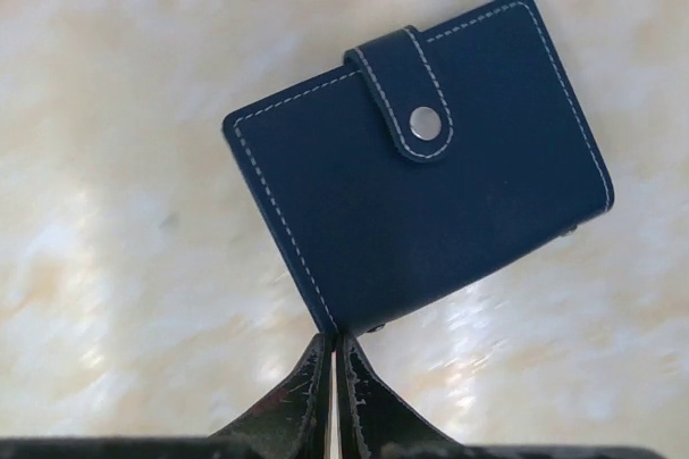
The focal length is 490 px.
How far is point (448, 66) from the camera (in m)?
0.14
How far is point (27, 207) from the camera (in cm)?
18.4
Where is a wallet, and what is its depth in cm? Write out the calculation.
Position in the image: (420, 159)
Endpoints: (366, 43), (479, 277)
Size in the image = √((479 − 366)² + (277 − 43)²) = 260 px
Real size ≈ 7.5 cm
Depth = focal length × real size ÷ size in the image = 490 × 7.5 ÷ 260 = 14.1 cm
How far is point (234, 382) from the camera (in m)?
0.20
